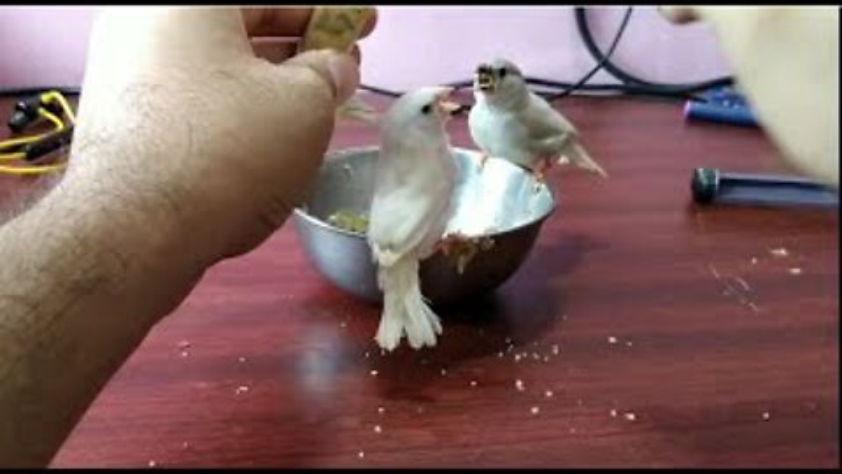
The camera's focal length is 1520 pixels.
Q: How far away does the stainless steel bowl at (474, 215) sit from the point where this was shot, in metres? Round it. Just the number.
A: 0.71
